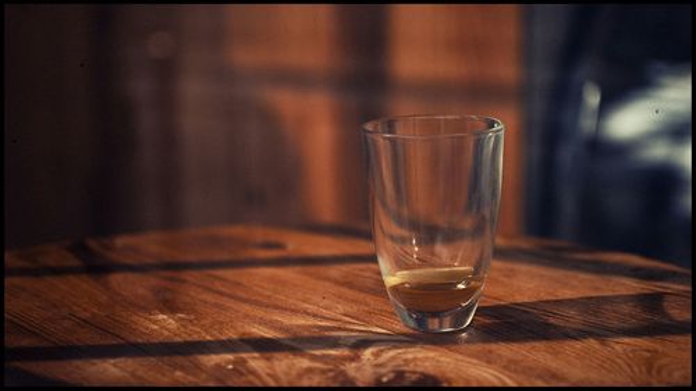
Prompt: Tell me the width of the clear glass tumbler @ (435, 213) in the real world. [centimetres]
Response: It measures about 5.4cm.

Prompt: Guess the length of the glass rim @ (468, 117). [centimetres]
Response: It's 6.4cm long.

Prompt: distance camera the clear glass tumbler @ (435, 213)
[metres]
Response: Depth: 0.615m.

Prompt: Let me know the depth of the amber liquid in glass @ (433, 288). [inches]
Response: Around 24.3in.

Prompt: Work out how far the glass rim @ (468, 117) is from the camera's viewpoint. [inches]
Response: Roughly 26.0in.

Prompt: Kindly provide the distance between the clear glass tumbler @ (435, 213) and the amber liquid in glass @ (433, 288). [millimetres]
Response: The distance is about 32mm.

